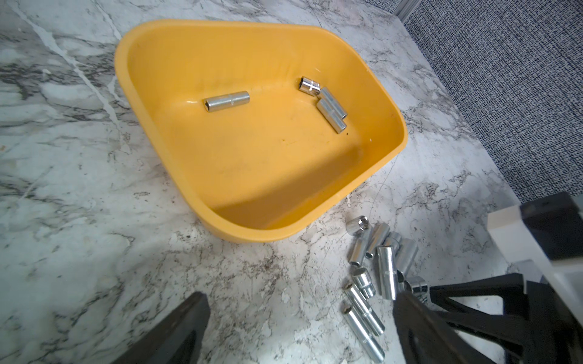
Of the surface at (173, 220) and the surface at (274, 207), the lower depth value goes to the surface at (173, 220).
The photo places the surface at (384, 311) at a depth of 0.196m.
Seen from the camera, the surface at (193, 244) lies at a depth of 0.147m.
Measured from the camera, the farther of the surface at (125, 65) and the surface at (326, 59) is the surface at (326, 59).
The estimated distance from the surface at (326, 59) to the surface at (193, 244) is 0.241m.
